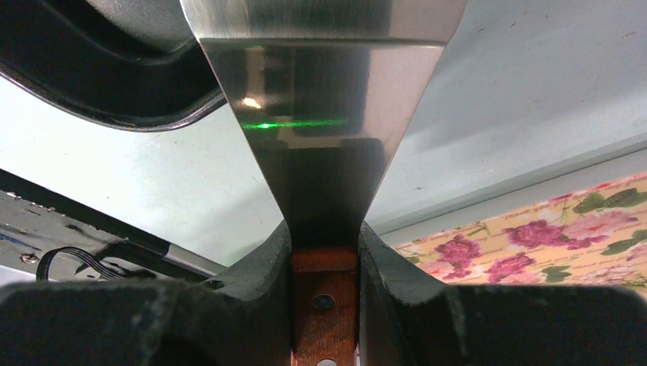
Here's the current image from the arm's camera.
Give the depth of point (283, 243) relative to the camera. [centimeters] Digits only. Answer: 10.7
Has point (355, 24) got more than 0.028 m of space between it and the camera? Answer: yes
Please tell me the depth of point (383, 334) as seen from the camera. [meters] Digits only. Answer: 0.064
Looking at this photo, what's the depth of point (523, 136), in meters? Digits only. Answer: 0.154
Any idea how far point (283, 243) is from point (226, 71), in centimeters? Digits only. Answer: 5.7
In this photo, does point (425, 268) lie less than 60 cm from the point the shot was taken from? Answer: yes
